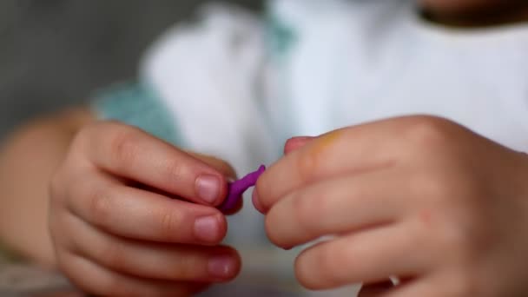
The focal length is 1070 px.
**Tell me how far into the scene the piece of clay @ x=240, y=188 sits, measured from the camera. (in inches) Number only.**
11.5

